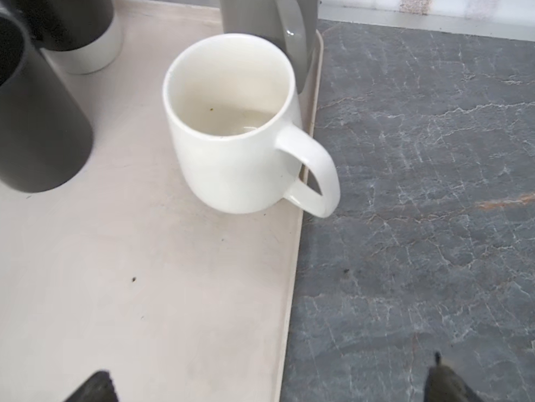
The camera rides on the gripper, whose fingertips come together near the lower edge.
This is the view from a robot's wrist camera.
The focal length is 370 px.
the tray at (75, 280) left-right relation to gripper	left
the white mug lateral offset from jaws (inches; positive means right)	-0.4
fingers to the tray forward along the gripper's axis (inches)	5.7
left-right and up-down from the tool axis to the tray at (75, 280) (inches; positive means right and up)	(-5.3, -3.5)
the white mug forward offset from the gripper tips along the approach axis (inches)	5.3
